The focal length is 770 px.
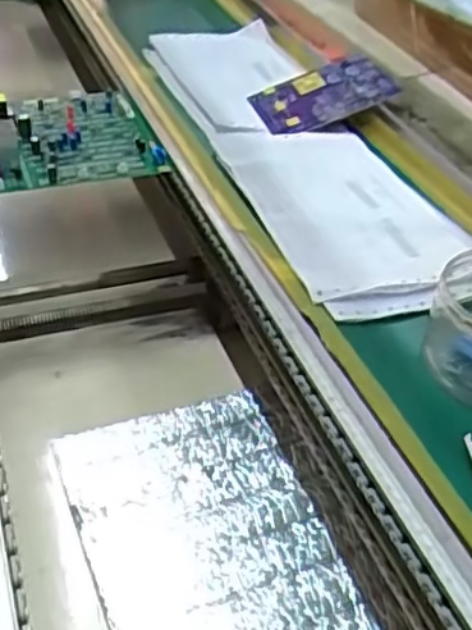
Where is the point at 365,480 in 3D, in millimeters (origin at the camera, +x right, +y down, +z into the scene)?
(70, 90, 413)

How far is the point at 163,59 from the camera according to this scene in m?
0.853

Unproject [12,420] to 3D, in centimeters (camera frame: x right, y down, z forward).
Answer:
(-16.7, 7.9, 57.7)

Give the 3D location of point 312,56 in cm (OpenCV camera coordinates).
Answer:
(8.8, -29.4, 88.5)

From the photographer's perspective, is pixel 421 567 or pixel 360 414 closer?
pixel 421 567

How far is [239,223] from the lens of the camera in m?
0.596

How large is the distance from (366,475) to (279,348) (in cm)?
11.8

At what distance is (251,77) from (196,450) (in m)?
0.423

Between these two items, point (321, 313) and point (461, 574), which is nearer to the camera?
point (461, 574)

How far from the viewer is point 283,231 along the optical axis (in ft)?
1.873

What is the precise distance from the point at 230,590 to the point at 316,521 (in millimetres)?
76

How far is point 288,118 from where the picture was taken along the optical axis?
0.730 m

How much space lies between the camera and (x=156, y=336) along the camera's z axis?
66.3cm

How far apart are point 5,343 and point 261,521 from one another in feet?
0.846

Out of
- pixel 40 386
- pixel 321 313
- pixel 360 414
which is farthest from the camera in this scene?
pixel 40 386

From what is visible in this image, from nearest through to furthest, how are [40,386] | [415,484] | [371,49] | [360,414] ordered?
[415,484] → [360,414] → [40,386] → [371,49]

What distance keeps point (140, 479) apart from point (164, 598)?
0.093 m

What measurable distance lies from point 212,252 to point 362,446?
0.230m

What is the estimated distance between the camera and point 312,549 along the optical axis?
483mm

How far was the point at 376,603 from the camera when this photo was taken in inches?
17.96

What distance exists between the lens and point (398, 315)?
50.9 centimetres

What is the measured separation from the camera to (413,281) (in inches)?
20.88

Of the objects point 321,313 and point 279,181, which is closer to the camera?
point 321,313
